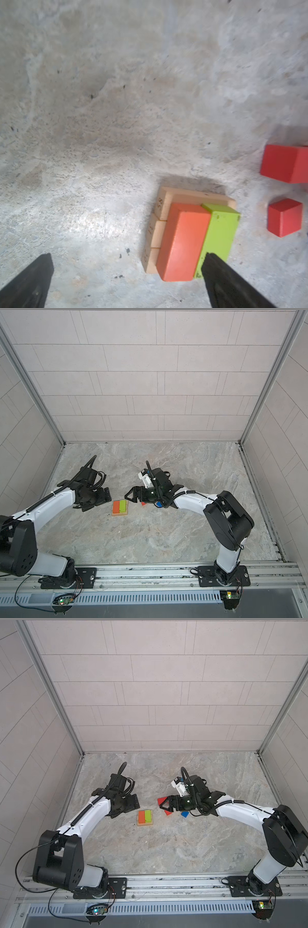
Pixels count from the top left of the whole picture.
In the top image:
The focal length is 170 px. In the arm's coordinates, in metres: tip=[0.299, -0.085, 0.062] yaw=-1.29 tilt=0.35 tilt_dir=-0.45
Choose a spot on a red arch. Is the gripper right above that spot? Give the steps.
Red arch: at (301, 162)
Where the gripper would land: (112, 212)
Error right in the picture ~ 0.162 m
Error up in the picture ~ 0.040 m
Picture right, in the arm's axes = (cos(yaw), sin(yaw)) = (cos(-1.29), sin(-1.29)) = (0.277, -0.961)
Picture up, in the arm's axes = (-sin(yaw), cos(yaw)) = (0.961, 0.277)
Move = error right * picture right + error up * picture up = 0.162 * (0.277, -0.961) + 0.040 * (0.961, 0.277) = (0.083, -0.145) m
Goal = tip + move = (0.299, -0.085) + (0.083, -0.145) = (0.382, -0.230) m
Length of the move = sqrt(0.083**2 + (-0.145)**2) = 0.167 m
Lined up (within 0.02 m)? 0.167 >= 0.02, so no
